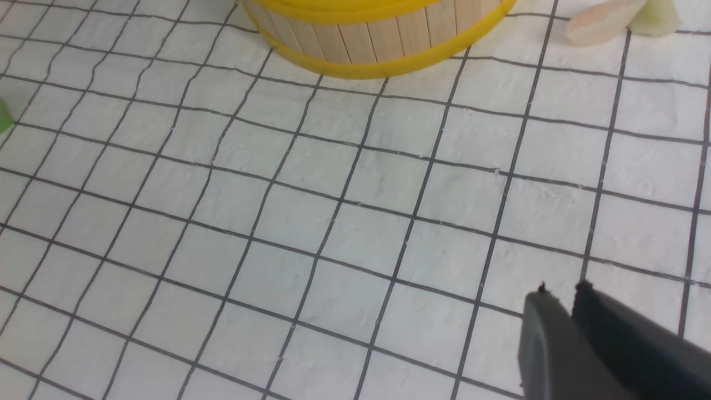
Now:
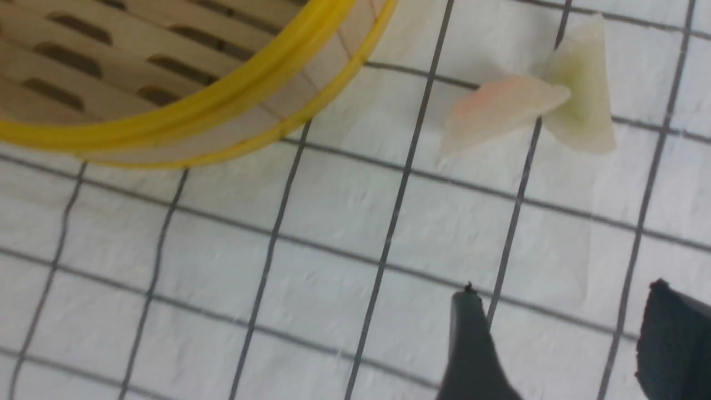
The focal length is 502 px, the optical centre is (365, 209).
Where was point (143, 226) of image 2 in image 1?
[358, 108]
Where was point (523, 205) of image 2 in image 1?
[624, 80]
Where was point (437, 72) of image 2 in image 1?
[556, 15]
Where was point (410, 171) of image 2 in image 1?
[541, 67]
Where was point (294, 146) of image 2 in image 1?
[460, 60]
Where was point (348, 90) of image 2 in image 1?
[496, 29]
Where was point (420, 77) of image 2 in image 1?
[544, 17]
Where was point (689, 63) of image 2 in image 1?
out of view
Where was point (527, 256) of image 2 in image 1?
[631, 106]
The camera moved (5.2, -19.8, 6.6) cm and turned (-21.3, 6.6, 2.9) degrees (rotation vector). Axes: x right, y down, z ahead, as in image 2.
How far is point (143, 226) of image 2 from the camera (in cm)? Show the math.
In image 1: (358, 108)
Lens distortion: small
With the camera's turn undone = (358, 108) rotated by (21.3, -6.6, -2.9) degrees = (282, -113)
Disparity in y = -113 - 226 = -339 px
Pixels from centre = -113 - 209 = -322 px
Depth = (focal length × move down - pixels from centre × move ahead) / disparity = (502 × (-19.8) - (-322) × 6.6) / (-339) = (-9939.6 - (-2125.2)) / (-339) = -7814.4 / (-339) = 23.1 cm
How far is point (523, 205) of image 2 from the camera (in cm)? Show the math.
In image 1: (624, 80)
Lens distortion: small
With the camera's turn undone = (624, 80) rotated by (21.3, -6.6, -2.9) degrees = (582, -151)
Disparity in y = -151 - 205 = -356 px
Pixels from centre = -151 - 209 = -360 px
Depth = (focal length × move down - pixels from centre × move ahead) / disparity = (502 × (-19.8) - (-360) × 6.6) / (-356) = (-9939.6 - (-2376)) / (-356) = -7563.6 / (-356) = 21.2 cm
